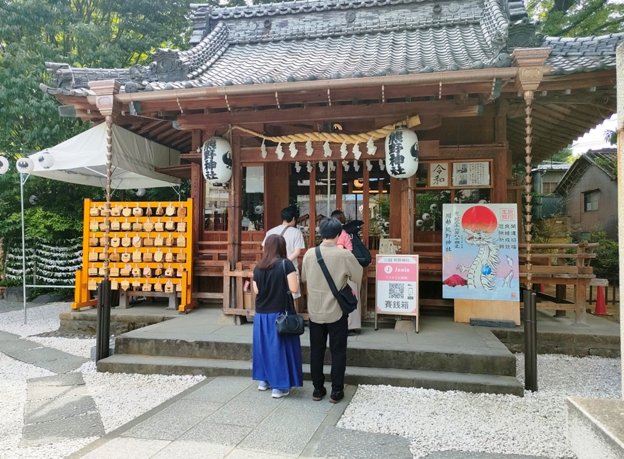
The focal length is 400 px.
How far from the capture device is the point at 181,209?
826 cm

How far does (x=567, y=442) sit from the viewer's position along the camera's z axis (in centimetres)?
362

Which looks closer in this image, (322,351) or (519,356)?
(322,351)

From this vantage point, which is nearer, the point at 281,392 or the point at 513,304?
the point at 281,392

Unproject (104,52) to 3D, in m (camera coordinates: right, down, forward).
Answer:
(-5.97, -5.08, 11.34)

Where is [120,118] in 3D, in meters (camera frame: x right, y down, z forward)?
(-4.09, -2.37, 8.44)

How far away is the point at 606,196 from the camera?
2028 cm

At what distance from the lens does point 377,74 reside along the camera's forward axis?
538 centimetres

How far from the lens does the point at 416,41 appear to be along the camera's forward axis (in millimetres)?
8570

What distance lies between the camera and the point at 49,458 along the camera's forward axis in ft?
11.1

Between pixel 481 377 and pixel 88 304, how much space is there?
7.72 meters

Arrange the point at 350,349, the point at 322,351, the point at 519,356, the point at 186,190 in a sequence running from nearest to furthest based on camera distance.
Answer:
1. the point at 322,351
2. the point at 350,349
3. the point at 519,356
4. the point at 186,190

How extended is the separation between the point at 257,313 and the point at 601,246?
50.1ft

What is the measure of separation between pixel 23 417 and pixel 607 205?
24.3 meters

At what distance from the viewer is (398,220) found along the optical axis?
8.18 meters

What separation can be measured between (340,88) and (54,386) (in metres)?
5.60

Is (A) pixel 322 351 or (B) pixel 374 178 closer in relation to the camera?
(A) pixel 322 351

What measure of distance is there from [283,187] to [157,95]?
12.1 ft

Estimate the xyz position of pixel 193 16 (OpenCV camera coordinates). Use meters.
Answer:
(-3.10, -5.57, 10.35)

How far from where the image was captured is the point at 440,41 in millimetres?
8461

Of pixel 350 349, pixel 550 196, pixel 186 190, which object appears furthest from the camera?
pixel 550 196

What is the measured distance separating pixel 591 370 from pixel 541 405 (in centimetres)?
198

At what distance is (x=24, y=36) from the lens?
11.5 meters
